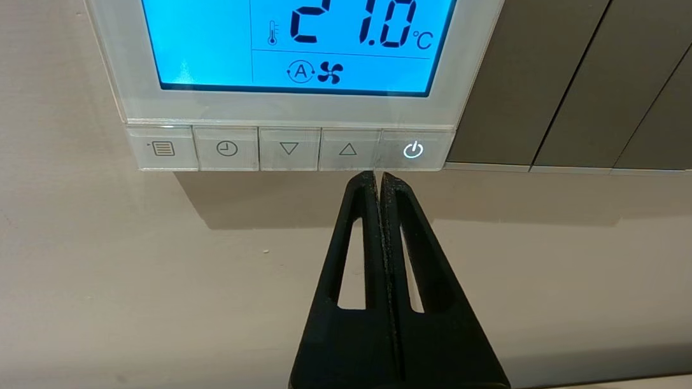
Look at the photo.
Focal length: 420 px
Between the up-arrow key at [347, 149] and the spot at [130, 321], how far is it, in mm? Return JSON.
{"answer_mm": 145}
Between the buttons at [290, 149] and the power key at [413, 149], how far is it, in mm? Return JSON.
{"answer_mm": 34}
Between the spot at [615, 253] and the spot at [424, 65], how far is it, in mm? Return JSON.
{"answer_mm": 161}
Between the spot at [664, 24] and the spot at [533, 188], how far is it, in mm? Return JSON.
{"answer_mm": 70}
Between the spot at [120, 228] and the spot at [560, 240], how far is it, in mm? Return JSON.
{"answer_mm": 181}
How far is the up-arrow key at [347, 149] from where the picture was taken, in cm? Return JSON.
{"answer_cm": 11.2}
